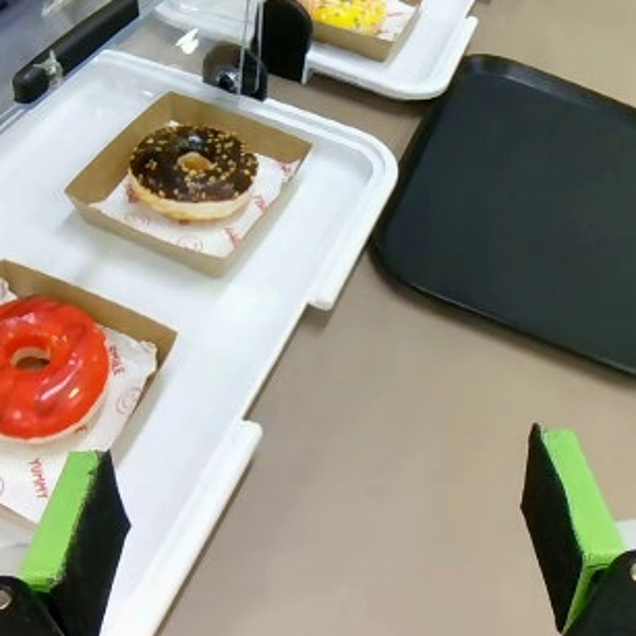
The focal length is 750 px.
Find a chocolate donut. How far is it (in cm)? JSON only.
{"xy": [193, 172], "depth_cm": 53.3}
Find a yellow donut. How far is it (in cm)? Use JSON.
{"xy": [340, 3], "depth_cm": 73.9}
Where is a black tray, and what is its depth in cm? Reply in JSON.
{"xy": [543, 208], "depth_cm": 59.9}
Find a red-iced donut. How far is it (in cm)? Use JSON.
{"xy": [32, 359], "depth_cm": 41.4}
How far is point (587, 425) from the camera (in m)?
0.461
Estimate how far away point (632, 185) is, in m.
0.637
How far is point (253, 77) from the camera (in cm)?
58.7
